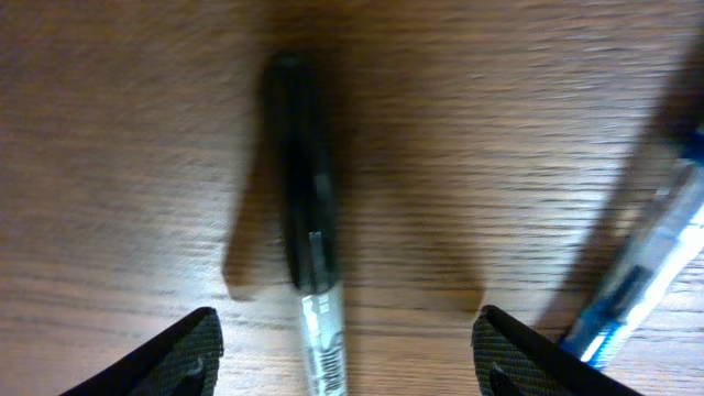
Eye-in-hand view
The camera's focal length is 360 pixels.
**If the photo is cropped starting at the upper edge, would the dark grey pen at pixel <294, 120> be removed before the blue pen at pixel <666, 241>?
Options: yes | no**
yes

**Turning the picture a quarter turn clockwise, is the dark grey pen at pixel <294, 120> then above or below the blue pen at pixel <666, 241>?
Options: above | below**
above

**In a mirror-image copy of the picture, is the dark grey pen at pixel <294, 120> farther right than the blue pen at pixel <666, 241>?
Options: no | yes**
yes

